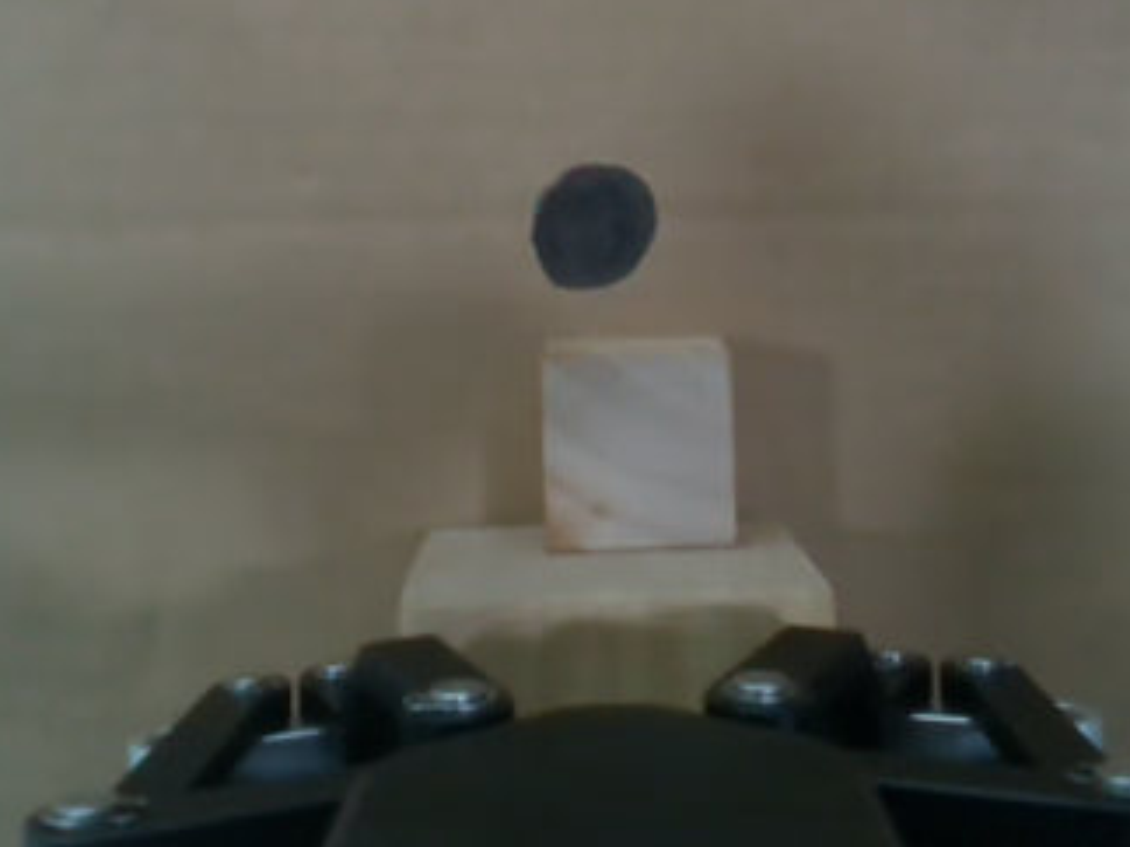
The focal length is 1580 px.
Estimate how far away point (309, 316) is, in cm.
27.5
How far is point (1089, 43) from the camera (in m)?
0.280
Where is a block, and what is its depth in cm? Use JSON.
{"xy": [638, 400], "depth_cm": 20.1}
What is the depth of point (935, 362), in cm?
27.8
